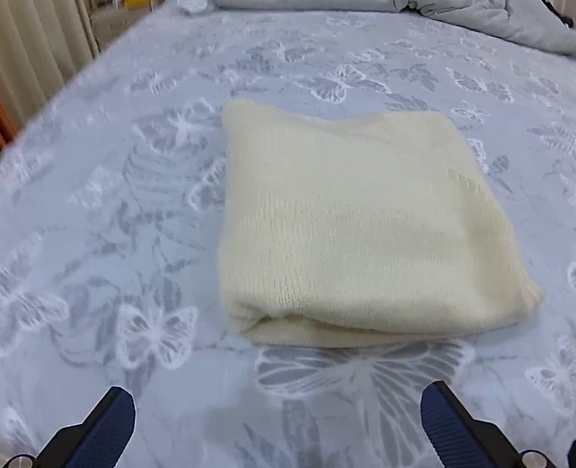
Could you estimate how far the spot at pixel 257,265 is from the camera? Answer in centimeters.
20.8

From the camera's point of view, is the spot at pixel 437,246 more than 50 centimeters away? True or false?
false

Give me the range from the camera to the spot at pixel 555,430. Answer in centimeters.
19.2

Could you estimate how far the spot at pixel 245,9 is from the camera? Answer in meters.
0.985

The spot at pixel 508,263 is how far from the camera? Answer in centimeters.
22.9

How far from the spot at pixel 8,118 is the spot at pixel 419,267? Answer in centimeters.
143.7

